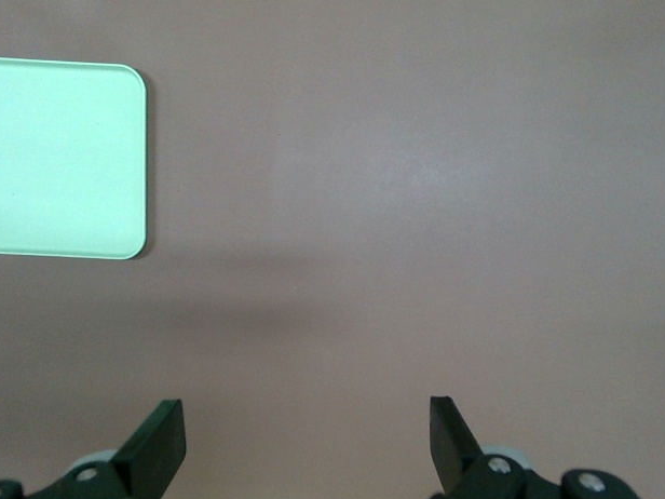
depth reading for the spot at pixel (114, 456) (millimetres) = 113
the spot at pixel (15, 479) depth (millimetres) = 630
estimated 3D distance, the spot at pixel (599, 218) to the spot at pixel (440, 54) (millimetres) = 318
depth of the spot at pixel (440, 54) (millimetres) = 561
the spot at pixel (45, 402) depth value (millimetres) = 617
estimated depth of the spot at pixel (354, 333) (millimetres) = 601
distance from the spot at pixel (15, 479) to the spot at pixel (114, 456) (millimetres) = 727
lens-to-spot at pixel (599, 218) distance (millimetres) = 579
